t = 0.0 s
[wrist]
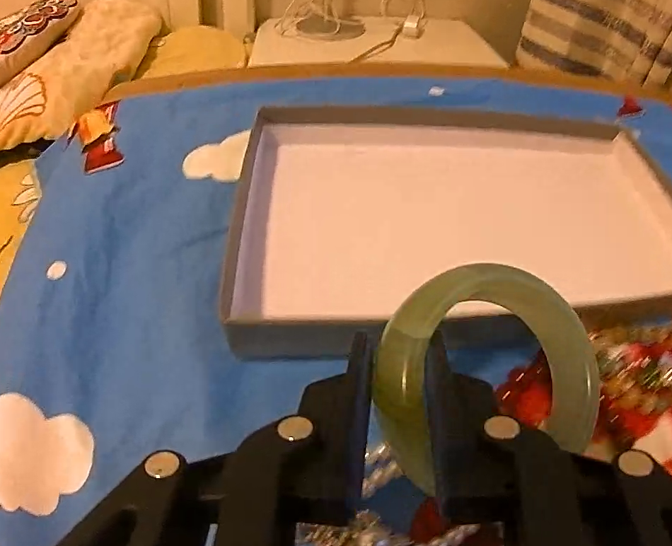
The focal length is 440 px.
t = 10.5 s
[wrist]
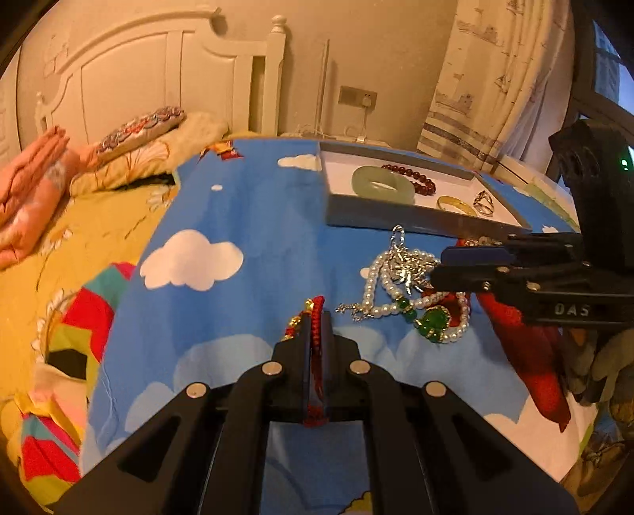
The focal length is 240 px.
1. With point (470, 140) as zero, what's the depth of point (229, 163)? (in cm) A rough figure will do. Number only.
-42
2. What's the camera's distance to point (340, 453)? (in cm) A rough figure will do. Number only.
9
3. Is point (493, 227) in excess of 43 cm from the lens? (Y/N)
N.
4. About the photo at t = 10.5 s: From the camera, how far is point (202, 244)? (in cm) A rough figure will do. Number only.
18
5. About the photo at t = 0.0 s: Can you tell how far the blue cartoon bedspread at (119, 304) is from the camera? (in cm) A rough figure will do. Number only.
21
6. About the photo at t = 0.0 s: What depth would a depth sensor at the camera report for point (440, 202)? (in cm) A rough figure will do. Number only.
27
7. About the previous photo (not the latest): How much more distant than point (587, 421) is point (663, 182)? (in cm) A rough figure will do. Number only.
13
